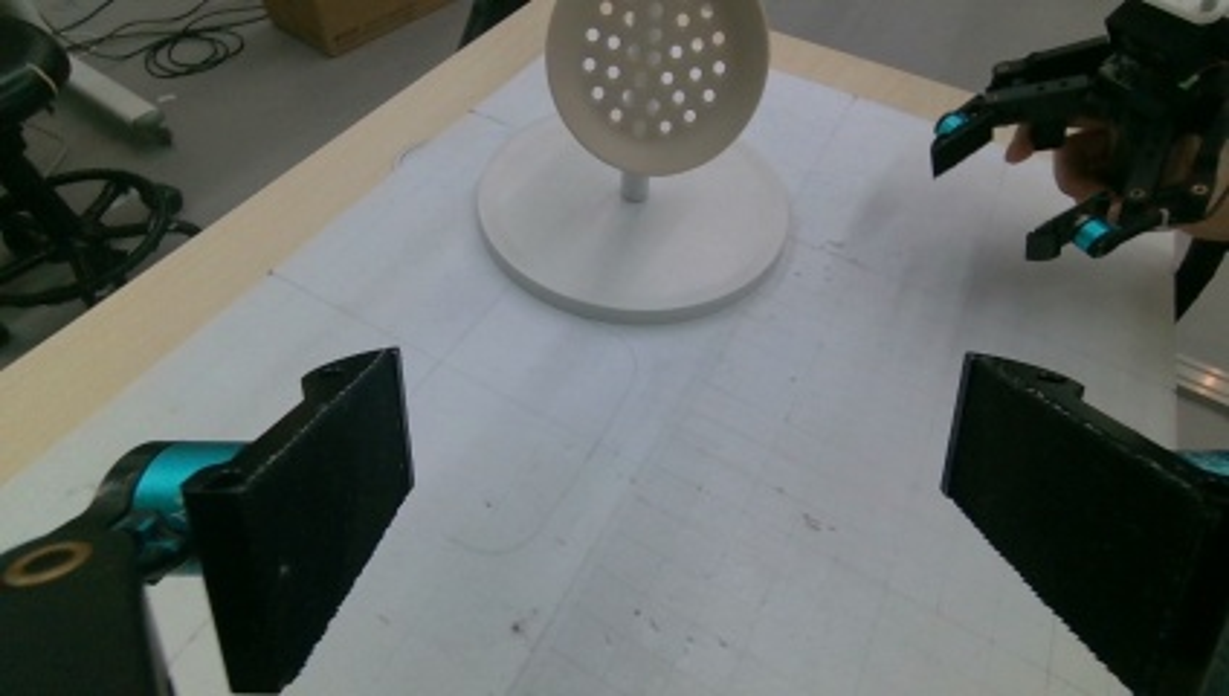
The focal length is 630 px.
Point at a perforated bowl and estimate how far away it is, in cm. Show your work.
Position in the image: (653, 62)
Edges: (552, 88), (763, 88)
Apparent size = 763 - 552 = 211 px
Physical size ≈ 11.2 cm
Distance from the camera = focal length × physical size / apparent size = 630 × 11.2 / 211 = 33.4 cm
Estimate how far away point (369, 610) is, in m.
0.27
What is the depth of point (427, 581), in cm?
27.7
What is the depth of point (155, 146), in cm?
138.9
